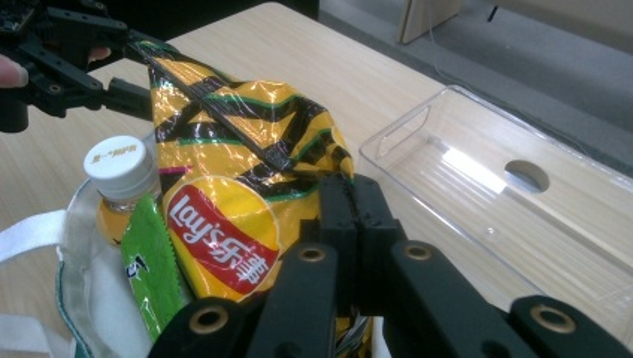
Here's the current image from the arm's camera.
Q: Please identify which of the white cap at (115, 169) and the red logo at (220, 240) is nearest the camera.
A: red logo
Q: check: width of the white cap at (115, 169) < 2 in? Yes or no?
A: Yes
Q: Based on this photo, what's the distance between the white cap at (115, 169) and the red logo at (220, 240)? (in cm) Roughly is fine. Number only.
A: 7
